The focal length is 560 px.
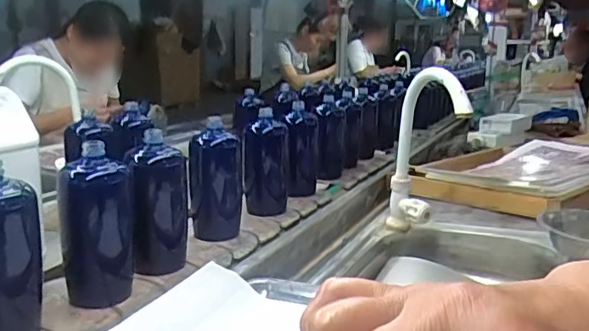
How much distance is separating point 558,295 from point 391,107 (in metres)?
1.54

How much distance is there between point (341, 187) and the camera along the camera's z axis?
1.29 m

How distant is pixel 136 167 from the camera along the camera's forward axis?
734mm

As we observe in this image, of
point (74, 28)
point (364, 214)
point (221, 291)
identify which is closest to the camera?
point (221, 291)

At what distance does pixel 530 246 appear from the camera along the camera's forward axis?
948mm

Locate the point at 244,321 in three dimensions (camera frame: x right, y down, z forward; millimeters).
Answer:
(-57, 176, 630)

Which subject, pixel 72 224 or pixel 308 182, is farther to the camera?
pixel 308 182

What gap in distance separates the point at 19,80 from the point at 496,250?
153.5cm

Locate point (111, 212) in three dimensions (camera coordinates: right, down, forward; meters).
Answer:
(-0.230, 0.059, 0.702)

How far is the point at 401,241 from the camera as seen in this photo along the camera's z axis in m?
1.00

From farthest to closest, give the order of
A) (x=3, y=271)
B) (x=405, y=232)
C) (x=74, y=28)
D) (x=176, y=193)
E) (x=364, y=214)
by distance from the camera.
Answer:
(x=74, y=28), (x=364, y=214), (x=405, y=232), (x=176, y=193), (x=3, y=271)

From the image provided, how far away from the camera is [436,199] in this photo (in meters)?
1.21

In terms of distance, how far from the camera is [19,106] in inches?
27.59

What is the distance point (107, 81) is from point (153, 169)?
4.786 ft

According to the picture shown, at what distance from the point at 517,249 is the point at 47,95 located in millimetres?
1525

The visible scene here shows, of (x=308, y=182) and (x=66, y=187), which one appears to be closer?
(x=66, y=187)

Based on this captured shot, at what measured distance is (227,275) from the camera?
0.69 m

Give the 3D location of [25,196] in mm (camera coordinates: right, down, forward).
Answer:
(-274, 32, 569)

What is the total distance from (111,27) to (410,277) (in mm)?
1367

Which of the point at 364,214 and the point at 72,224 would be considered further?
the point at 364,214

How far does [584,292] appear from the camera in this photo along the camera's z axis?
202 mm

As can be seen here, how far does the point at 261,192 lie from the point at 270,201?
0.081 feet

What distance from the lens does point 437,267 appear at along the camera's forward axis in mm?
952
